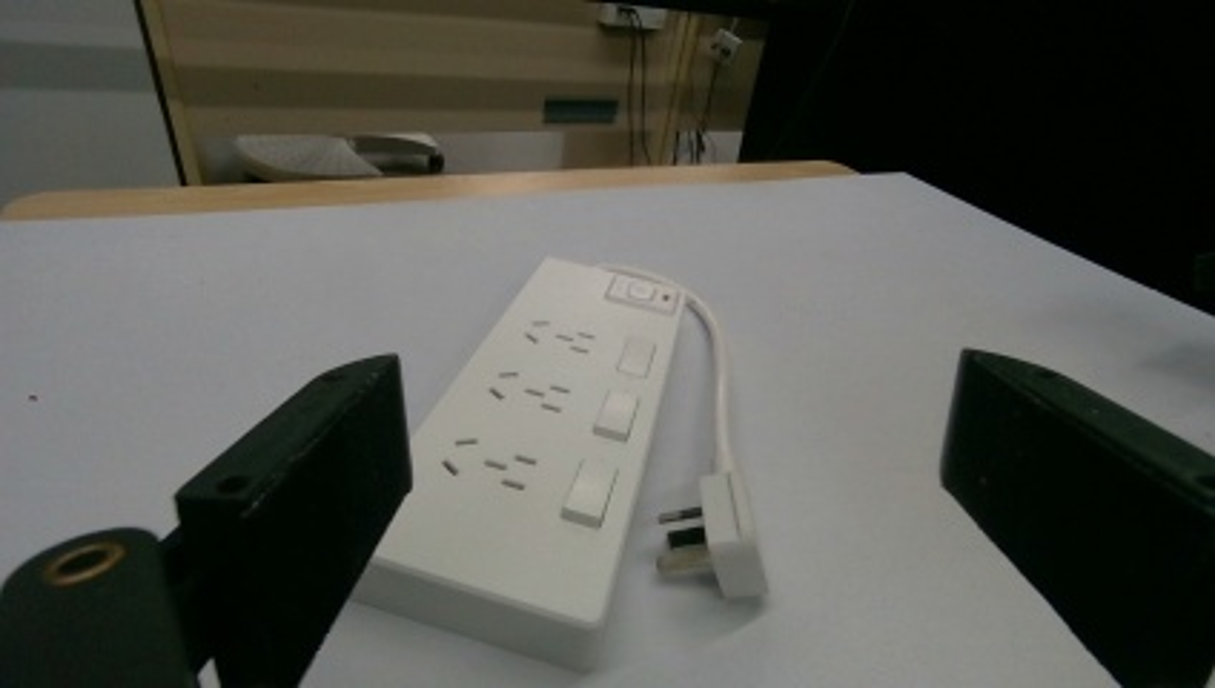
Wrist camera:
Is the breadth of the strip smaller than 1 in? No.
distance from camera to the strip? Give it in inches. 9.4
